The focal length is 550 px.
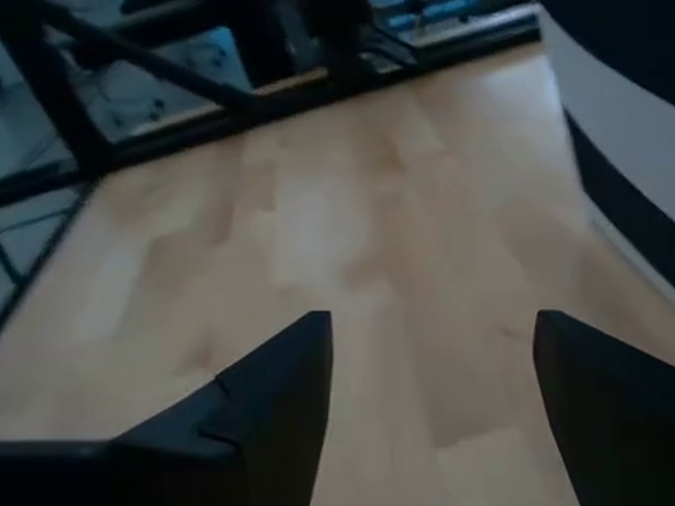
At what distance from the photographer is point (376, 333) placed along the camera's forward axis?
35.2cm

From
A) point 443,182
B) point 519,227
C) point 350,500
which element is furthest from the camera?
point 443,182

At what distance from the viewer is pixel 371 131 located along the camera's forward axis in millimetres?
611

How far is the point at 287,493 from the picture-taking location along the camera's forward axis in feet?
0.25

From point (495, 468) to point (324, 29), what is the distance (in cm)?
57.9

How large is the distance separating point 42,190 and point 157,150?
162mm

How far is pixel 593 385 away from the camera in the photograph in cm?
7.9

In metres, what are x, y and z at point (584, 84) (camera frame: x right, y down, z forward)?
(0.130, -0.088, 0.273)

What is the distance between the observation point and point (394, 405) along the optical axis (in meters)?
0.30

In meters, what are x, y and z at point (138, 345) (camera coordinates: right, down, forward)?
(-0.145, 0.068, 0.415)

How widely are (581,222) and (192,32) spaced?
90.8cm

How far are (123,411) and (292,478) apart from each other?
12.59 inches

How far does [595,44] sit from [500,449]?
0.20m

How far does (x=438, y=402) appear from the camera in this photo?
0.29m

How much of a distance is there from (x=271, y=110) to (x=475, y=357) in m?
0.51

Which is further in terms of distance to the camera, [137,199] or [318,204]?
[137,199]

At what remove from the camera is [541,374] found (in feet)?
0.33

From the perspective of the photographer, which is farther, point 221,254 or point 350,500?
point 221,254

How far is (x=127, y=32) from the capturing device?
41.21 inches

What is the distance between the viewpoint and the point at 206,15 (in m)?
1.03

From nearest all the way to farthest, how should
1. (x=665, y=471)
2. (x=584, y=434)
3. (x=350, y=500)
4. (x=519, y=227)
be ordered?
(x=665, y=471) → (x=584, y=434) → (x=350, y=500) → (x=519, y=227)

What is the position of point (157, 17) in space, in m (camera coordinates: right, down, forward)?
(-0.337, -0.445, 1.042)
